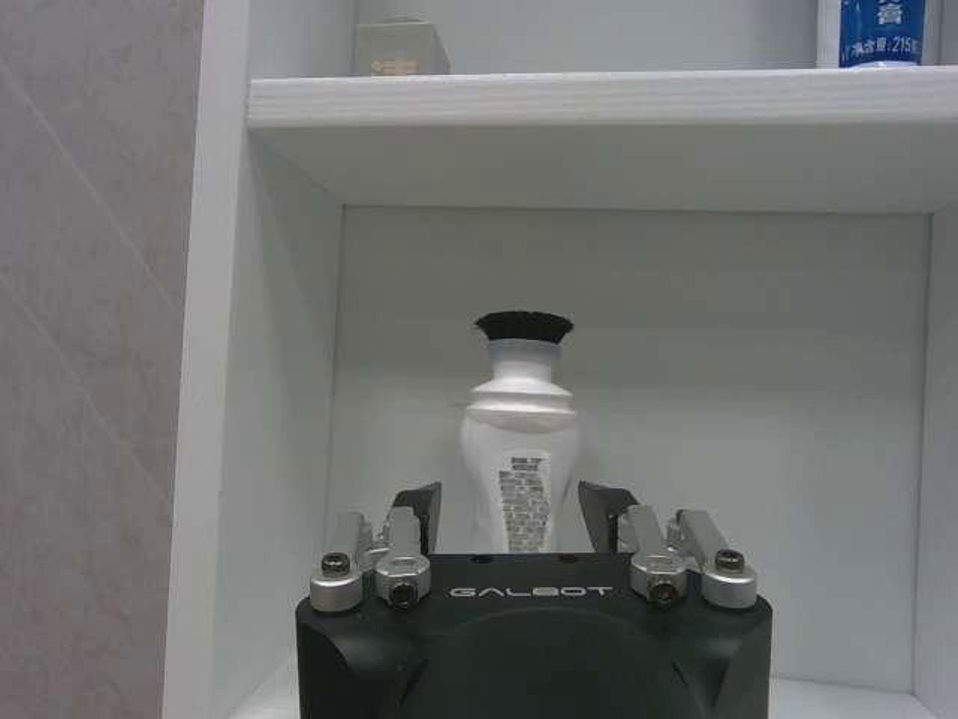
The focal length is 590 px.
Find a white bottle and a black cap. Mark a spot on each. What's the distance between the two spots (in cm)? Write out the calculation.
White bottle: pixel (520, 433), depth ≈ 19.2 cm
Black cap: pixel (500, 325), depth ≈ 20.4 cm
Difference in the image plane ≈ 3.6 cm
Depth difference = 20.4 - 19.2 = 1.2 cm
Total distance = sqrt(difference in the image plane^2 + depth difference^2) = sqrt(3.6^2 + 1.2^2) = 3.8 cm
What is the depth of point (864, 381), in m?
0.243
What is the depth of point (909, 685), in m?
0.236
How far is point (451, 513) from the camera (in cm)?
26.8
